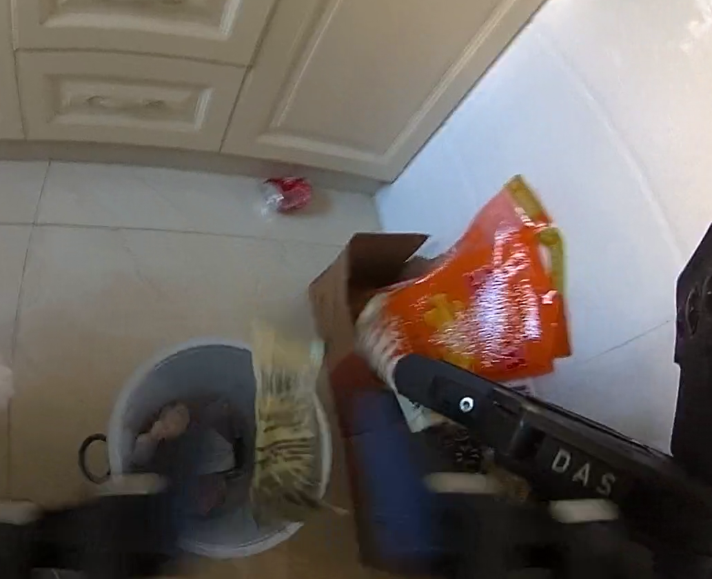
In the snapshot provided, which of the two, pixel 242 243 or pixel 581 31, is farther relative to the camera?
pixel 242 243

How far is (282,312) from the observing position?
2.633ft

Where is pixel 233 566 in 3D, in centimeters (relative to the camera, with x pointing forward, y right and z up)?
(55.6, -18.1, -44.8)

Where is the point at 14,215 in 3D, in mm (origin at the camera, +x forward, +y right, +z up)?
(607, -642, 148)

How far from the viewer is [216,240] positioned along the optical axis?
31.52 inches

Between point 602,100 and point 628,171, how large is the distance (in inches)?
4.53

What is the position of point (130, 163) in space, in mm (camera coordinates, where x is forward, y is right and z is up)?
(765, -460, 269)

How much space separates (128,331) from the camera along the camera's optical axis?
64.2cm

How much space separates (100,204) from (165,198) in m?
0.13

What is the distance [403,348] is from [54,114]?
746 mm

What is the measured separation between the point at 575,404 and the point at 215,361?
516 mm

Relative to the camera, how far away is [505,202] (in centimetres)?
62.0

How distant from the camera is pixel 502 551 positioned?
0.07 m

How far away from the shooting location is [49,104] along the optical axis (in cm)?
55.2

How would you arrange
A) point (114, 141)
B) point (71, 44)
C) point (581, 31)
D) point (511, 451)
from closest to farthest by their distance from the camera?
point (511, 451), point (71, 44), point (581, 31), point (114, 141)

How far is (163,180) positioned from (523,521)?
0.89m

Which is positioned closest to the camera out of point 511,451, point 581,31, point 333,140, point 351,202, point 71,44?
point 511,451

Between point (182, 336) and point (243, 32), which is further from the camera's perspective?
point (182, 336)

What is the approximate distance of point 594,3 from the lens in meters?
0.48

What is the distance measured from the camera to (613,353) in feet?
1.68

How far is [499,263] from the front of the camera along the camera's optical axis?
61.2 cm

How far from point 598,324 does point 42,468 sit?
85.4cm
